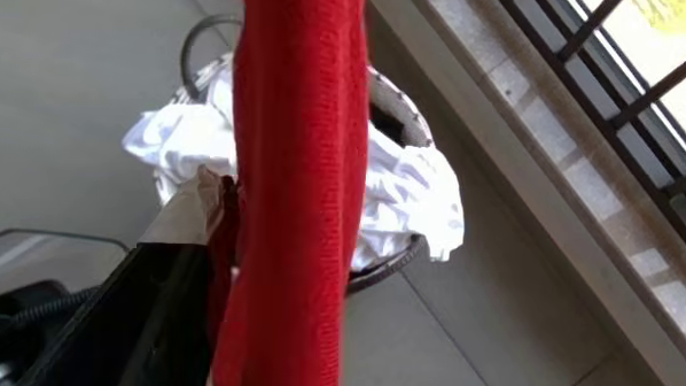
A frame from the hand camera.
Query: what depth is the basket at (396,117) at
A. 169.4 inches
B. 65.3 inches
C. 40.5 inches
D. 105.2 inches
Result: C. 40.5 inches
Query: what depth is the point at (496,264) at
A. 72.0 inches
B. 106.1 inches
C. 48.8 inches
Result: C. 48.8 inches
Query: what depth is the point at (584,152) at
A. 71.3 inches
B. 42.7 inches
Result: B. 42.7 inches
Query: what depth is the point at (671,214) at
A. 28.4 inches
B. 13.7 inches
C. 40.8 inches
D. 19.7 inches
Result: C. 40.8 inches
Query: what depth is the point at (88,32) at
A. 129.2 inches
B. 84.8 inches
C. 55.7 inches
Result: C. 55.7 inches
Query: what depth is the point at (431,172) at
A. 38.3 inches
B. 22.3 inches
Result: A. 38.3 inches
